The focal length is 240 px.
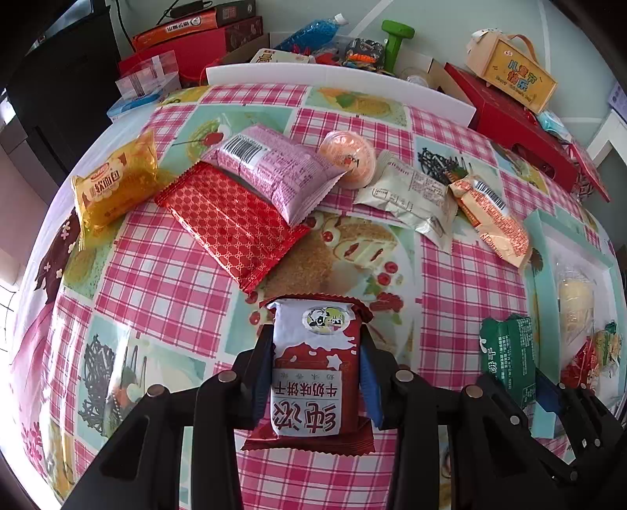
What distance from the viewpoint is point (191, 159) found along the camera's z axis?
18.9 cm

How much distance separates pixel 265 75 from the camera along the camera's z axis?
0.252 meters

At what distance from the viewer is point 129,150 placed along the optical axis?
13.6 cm

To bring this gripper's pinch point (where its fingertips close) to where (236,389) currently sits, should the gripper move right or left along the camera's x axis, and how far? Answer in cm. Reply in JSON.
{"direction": "left", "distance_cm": 2.6}

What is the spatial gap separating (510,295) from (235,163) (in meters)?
0.253

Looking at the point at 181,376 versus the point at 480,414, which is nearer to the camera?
the point at 480,414

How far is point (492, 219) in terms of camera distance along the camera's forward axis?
0.156m

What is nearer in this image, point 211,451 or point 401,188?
point 211,451

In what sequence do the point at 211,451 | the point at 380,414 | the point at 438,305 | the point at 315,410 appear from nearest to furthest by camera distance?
the point at 211,451
the point at 380,414
the point at 315,410
the point at 438,305

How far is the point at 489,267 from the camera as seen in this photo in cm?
16.8

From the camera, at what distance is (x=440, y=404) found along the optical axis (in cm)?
6.7

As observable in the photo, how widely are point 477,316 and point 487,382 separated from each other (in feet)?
0.175

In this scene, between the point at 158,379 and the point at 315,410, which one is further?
the point at 158,379

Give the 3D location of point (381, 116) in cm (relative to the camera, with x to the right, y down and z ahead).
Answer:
(7.6, -17.0, 22.0)

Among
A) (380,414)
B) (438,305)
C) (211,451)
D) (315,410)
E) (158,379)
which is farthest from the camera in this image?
(438,305)

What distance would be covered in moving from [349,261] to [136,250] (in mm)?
169

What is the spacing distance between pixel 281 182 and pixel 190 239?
0.079 metres

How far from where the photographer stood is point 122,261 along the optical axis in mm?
153

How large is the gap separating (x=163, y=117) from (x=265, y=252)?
234 mm

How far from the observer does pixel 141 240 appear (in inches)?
6.33

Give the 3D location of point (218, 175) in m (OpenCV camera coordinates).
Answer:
(-0.076, -0.076, 0.173)

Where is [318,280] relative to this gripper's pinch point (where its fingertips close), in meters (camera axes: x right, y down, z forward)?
(0.004, -0.028, 0.024)

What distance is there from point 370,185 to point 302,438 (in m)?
0.169

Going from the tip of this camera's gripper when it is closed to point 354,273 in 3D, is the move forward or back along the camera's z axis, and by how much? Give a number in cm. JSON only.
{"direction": "forward", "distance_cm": 2.8}

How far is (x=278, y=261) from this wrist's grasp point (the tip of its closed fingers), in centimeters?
5.3

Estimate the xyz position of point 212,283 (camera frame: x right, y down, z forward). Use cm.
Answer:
(-6.5, 0.9, 14.9)

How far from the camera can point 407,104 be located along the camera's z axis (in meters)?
0.256
